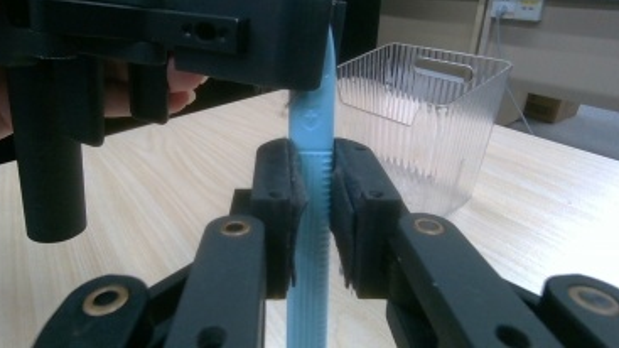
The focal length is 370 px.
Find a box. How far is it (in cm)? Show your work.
Position in the image: (547, 108)
Edge pixels: (525, 105), (573, 114)
Size in the image = √((573 − 525)² + (114 − 105)²) = 49 px
Real size ≈ 23.2 cm
Distance from the camera = focal length × real size ÷ size in the image = 370 × 23.2 ÷ 49 = 175.2 cm
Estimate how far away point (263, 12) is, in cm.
9.1
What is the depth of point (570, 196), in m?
0.310
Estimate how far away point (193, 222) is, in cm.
30.8
